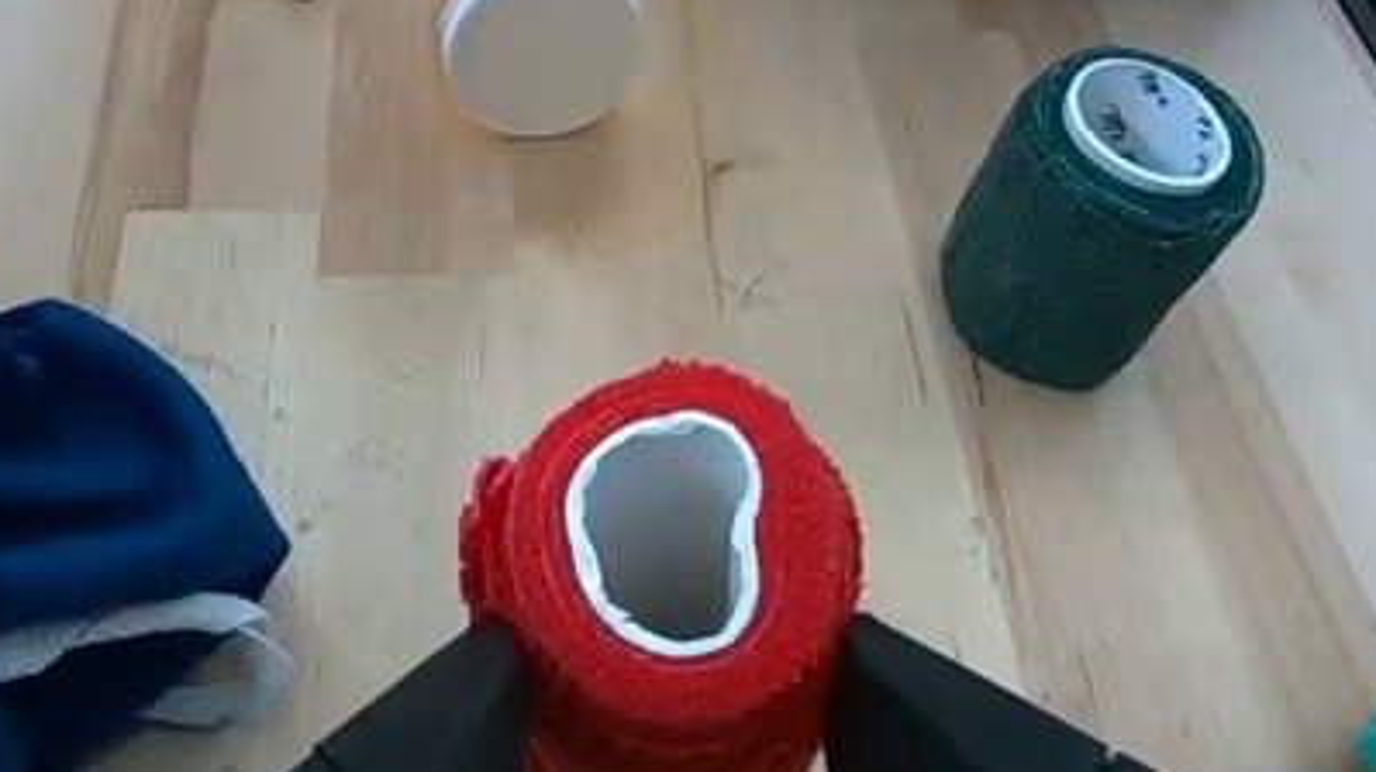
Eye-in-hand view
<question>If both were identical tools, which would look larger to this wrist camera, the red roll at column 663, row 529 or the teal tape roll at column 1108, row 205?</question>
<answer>the red roll</answer>
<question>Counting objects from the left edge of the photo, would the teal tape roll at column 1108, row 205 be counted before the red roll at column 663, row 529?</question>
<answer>no</answer>
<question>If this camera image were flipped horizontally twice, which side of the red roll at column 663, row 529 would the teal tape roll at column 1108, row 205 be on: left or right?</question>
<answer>right</answer>
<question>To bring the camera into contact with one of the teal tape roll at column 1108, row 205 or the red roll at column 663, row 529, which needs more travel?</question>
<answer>the teal tape roll</answer>
